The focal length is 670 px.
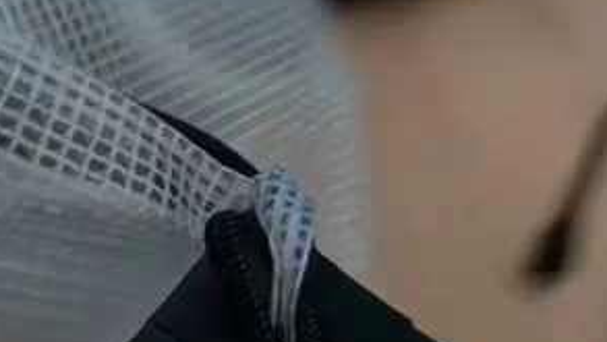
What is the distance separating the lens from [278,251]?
93 mm

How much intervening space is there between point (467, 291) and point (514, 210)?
1.51 inches

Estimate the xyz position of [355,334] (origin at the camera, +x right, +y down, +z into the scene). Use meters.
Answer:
(0.005, 0.017, 0.073)

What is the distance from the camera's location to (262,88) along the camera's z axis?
25.3 cm

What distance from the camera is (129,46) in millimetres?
229

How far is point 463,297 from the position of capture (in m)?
0.27

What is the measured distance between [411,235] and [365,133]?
0.137 feet

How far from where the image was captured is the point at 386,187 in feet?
0.87

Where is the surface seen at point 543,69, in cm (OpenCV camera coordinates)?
(9.8, -4.2, 29.7)

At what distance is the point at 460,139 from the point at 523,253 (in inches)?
1.95

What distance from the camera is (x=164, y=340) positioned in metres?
0.07

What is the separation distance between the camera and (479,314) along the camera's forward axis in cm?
26.7

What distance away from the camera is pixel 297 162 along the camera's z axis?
25.3 centimetres

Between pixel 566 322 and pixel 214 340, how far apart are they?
0.24 m

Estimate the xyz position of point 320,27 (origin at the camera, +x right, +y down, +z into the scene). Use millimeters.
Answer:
(5, -56, 267)

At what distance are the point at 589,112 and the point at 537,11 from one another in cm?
4.7

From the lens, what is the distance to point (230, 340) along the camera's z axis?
7.0 centimetres

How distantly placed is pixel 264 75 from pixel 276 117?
0.02 m
